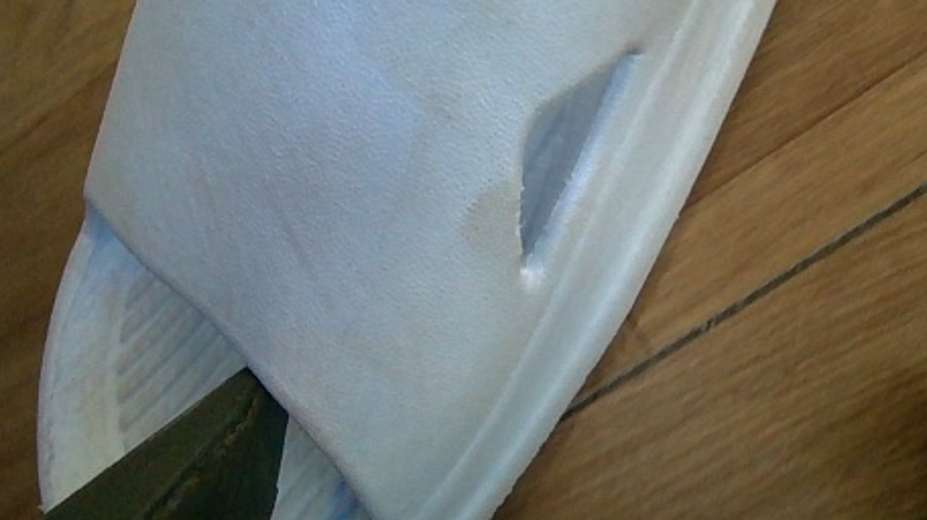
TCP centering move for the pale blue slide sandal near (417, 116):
Left: 2.4cm / up: 3.2cm.
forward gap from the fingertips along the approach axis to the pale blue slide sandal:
1.0cm.
